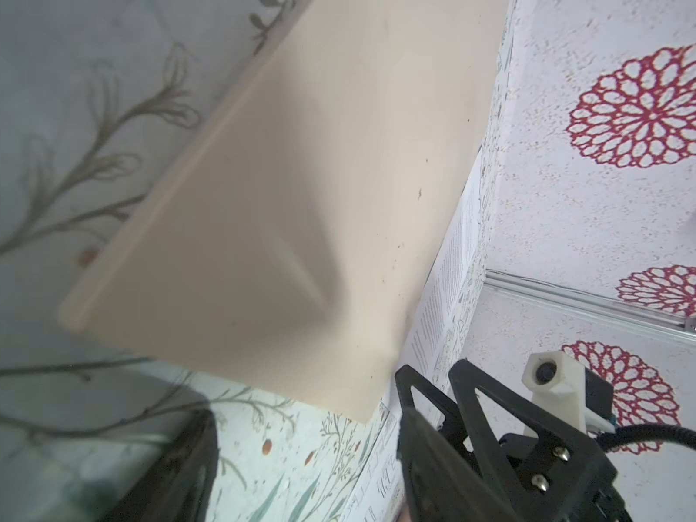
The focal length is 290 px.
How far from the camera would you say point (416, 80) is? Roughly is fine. roughly 0.13 m
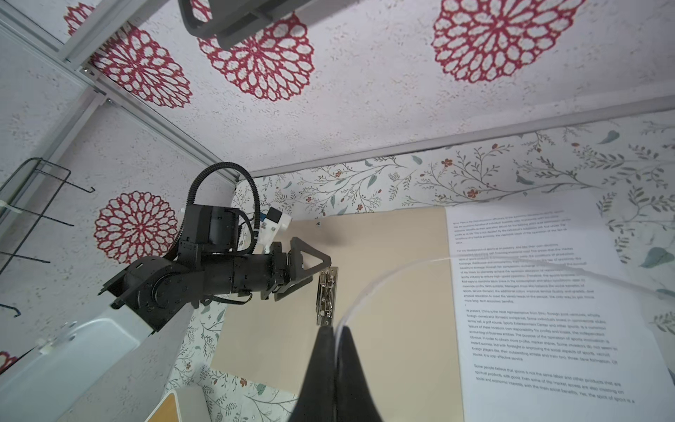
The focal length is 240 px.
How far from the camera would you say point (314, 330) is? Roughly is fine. roughly 0.44 m
